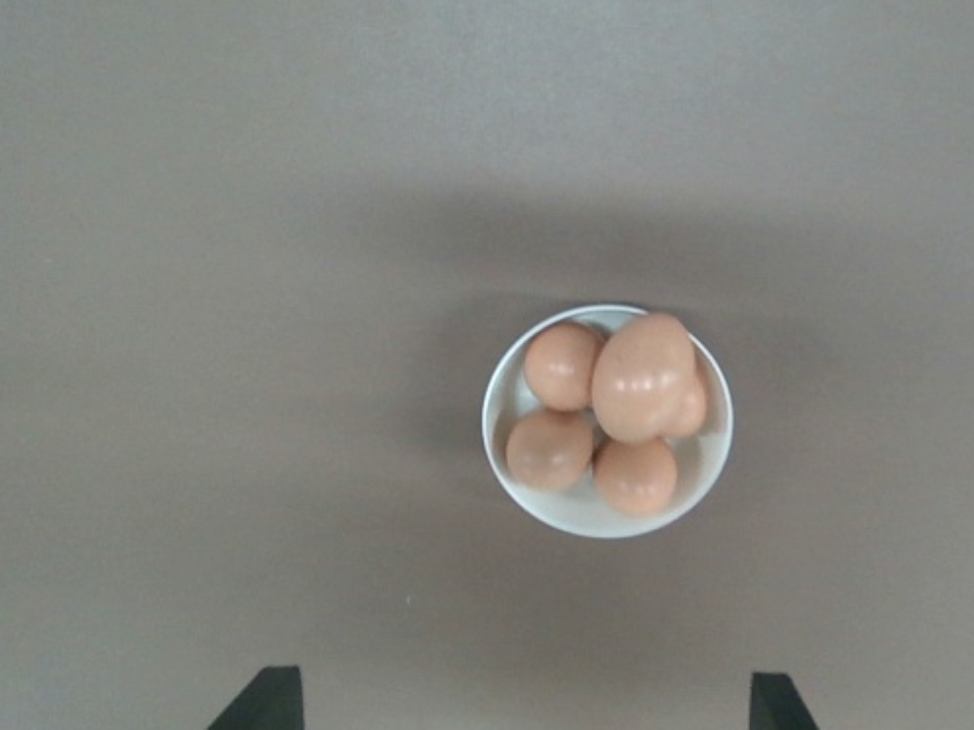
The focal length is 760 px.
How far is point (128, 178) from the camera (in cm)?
36.5
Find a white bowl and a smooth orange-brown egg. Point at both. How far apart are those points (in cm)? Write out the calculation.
White bowl: pixel (575, 510), depth ≈ 38.5 cm
Smooth orange-brown egg: pixel (549, 441), depth ≈ 36.2 cm
Gap across the image ≈ 3.7 cm
Depth gap = 38.5 - 36.2 = 2.3 cm
Total distance = √(gap across the image² + depth gap²) = √(3.7² + 2.3²) = 4.4 cm
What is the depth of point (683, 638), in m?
0.462
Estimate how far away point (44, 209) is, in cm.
37.0
